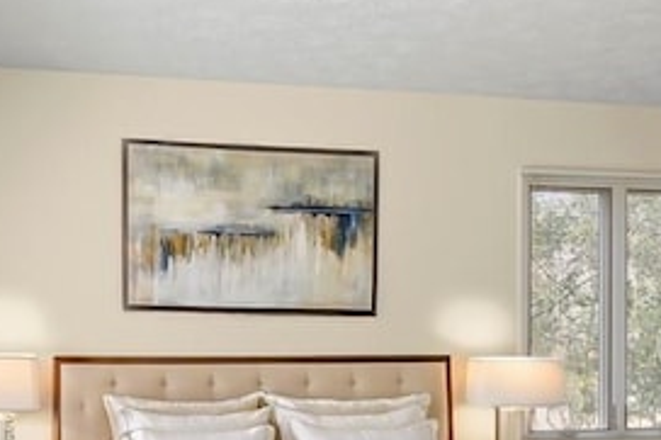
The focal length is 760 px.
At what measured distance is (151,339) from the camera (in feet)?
12.9

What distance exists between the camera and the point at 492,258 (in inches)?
179

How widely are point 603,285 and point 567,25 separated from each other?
73.0 inches

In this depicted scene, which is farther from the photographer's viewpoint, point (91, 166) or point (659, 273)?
point (659, 273)

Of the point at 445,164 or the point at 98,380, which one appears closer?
the point at 98,380

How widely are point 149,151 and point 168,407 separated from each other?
1.36 metres

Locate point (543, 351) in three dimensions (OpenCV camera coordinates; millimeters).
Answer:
(1250, 799, 4624)

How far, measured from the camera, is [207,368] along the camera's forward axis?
12.8 feet

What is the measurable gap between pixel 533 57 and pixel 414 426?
6.17 ft

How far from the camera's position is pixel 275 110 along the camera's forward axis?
4.27m

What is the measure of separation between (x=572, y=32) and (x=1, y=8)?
247 cm

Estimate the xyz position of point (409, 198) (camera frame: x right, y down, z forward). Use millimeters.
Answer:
(433, -107, 4445)

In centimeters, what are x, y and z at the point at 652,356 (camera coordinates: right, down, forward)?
(195, 85, 480)

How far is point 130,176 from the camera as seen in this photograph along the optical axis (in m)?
3.98

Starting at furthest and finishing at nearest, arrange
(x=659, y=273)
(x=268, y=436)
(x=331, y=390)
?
(x=659, y=273) > (x=331, y=390) > (x=268, y=436)

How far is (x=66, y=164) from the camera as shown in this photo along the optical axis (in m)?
3.92

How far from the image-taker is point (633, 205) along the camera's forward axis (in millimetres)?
4898

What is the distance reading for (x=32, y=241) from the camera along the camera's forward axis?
3.83 meters

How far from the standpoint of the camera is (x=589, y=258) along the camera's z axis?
4792 millimetres

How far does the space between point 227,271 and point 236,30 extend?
126 cm

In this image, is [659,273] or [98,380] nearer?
[98,380]

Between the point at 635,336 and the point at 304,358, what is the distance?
2.10 meters

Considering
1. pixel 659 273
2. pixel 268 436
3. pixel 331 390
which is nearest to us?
pixel 268 436
